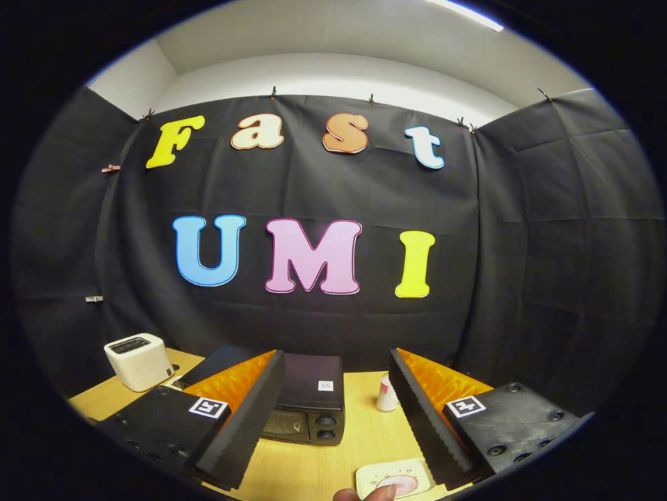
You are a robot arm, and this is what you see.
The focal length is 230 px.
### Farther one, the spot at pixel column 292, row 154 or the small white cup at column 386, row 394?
The spot at pixel column 292, row 154.

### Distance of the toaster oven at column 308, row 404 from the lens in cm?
30.7 cm.

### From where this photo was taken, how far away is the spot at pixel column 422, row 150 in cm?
91.3 cm.

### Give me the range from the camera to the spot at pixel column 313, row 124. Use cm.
86.5 cm.

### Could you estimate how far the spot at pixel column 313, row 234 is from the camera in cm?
84.3 cm.

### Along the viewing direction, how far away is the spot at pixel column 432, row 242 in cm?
89.4 cm.

